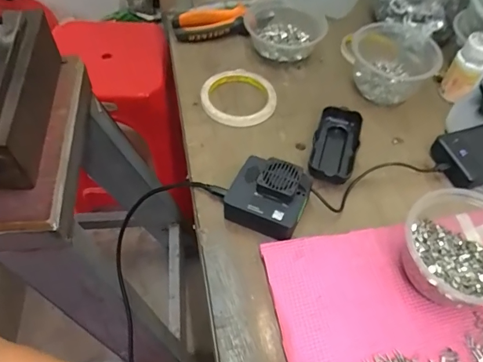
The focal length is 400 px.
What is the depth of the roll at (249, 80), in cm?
52.9
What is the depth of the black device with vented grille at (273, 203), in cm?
42.5
